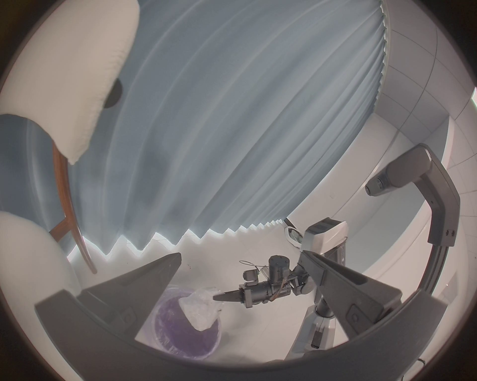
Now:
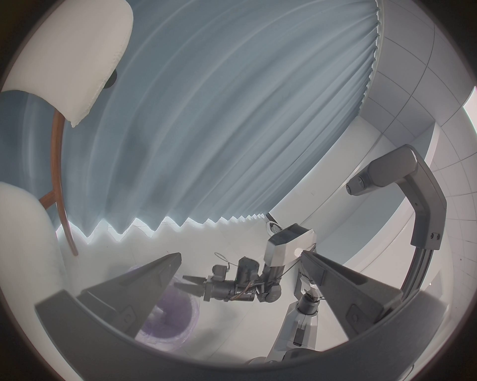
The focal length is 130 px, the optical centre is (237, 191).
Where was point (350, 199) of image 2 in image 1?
[370, 200]
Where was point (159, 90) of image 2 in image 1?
[176, 101]
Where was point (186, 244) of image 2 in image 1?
[208, 255]
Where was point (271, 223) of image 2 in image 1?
[290, 228]
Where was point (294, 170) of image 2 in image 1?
[313, 174]
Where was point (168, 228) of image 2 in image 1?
[188, 241]
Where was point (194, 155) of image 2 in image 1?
[216, 169]
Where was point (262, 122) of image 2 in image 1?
[285, 128]
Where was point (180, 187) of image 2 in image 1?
[202, 202]
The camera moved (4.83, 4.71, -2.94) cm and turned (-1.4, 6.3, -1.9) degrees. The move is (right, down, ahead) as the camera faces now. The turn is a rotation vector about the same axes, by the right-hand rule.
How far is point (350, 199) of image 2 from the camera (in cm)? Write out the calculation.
Match in image 1: (370, 200)
Lens distortion: too large to triangulate
Depth ≈ 179.4 cm
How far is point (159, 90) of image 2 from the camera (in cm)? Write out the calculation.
Match in image 1: (176, 101)
Lens distortion: too large to triangulate
Depth ≈ 29.2 cm
